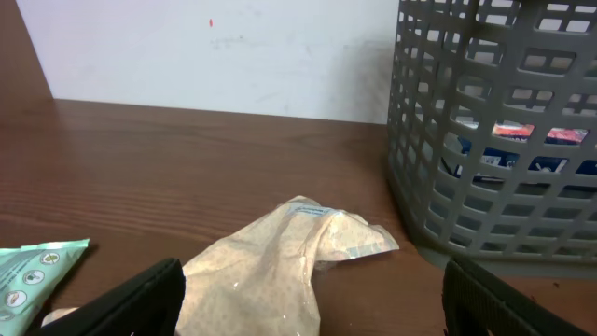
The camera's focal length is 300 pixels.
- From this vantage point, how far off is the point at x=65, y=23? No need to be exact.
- Approx. 55 cm
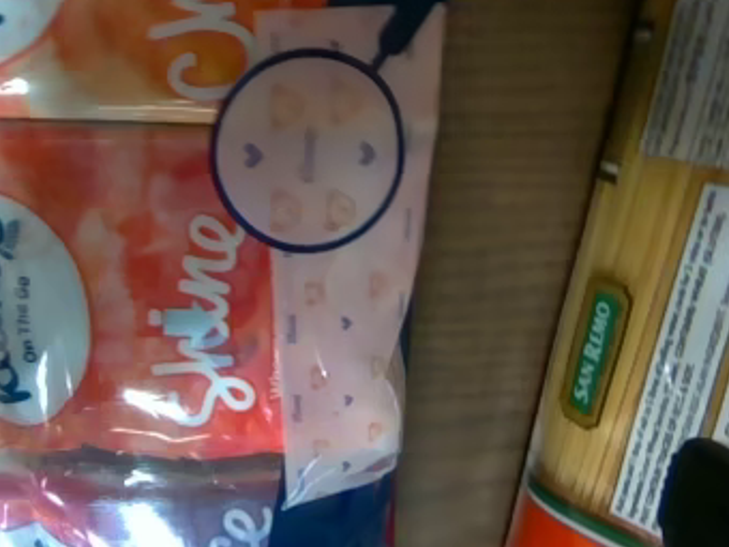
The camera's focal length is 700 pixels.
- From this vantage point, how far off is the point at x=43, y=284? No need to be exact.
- Approx. 9 cm
